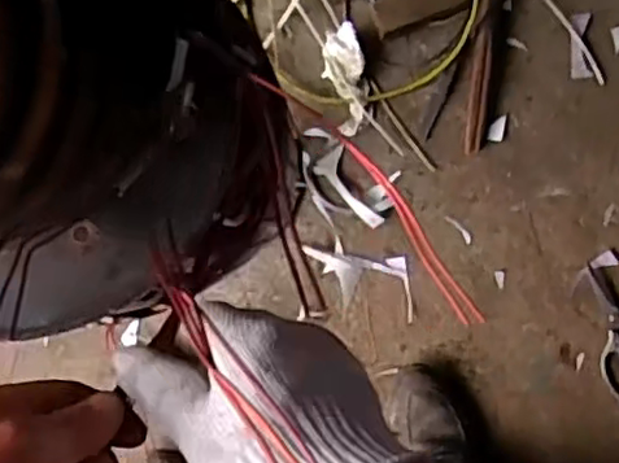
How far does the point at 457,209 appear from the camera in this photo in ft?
3.675

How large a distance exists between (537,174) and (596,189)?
0.081m

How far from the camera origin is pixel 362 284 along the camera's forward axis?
1126 millimetres

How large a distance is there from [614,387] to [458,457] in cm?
25.1

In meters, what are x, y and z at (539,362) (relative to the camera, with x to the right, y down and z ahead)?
(0.313, 0.178, 1.113)

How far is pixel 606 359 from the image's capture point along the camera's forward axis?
3.613 ft

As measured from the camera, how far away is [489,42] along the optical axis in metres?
1.101

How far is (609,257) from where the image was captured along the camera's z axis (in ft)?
3.629

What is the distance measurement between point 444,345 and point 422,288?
0.271 ft

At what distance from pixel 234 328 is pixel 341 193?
759 millimetres

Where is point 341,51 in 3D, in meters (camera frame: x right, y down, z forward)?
(0.043, -0.241, 1.098)

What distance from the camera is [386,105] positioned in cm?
112.2

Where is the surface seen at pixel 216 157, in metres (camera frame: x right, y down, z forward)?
(-0.043, -0.034, 0.380)

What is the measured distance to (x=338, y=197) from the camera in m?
1.118

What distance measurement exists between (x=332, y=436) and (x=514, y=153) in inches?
33.65

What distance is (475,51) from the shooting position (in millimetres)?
1104

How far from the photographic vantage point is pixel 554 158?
1.125 m

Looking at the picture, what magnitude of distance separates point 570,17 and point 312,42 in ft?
1.182
